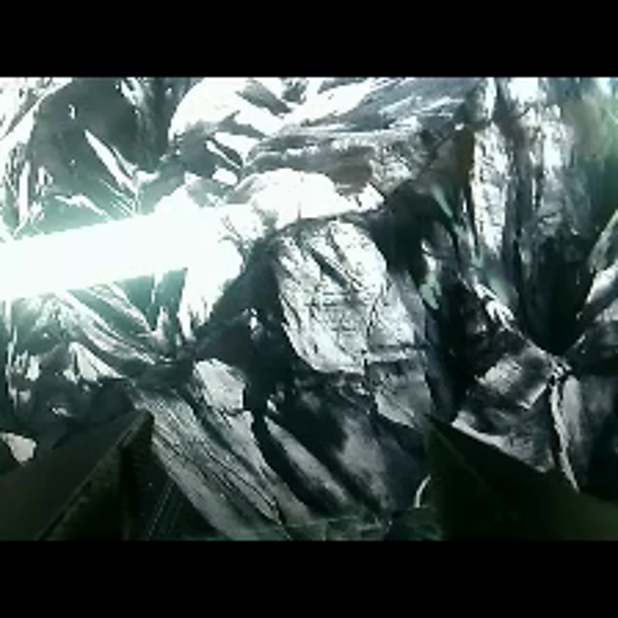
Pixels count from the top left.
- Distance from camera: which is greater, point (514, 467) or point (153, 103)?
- point (153, 103)
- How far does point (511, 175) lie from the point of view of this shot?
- about 28.5 centimetres
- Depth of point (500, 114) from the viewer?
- about 27.6 centimetres
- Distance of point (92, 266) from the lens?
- about 31.8 centimetres
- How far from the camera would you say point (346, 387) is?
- about 33.3 centimetres
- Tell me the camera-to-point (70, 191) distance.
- about 30.5 centimetres
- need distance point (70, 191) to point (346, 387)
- about 16.9 centimetres
